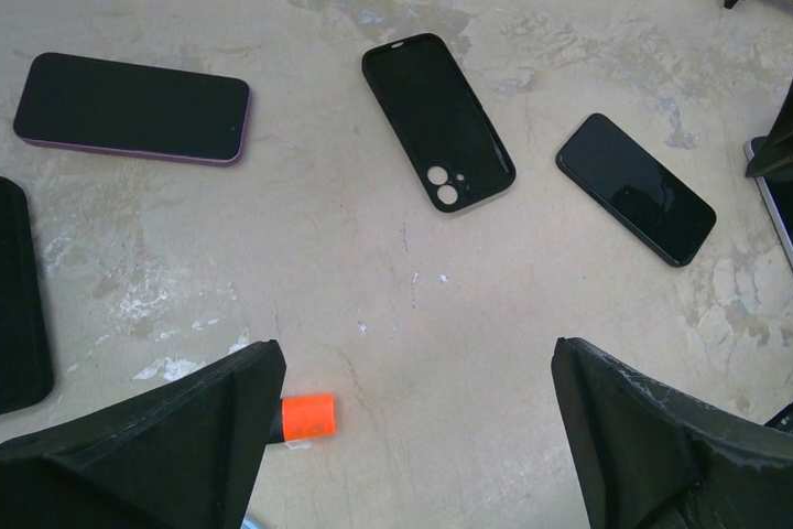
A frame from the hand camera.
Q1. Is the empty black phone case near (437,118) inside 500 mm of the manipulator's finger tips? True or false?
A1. true

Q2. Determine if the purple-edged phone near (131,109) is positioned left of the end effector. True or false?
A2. true

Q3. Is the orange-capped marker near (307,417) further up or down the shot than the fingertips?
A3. down

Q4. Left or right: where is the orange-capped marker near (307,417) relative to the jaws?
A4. left

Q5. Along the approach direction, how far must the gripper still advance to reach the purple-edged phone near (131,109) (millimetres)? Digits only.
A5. 228

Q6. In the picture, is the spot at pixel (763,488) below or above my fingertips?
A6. below

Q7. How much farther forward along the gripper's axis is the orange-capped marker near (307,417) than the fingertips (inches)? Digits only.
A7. 2.1

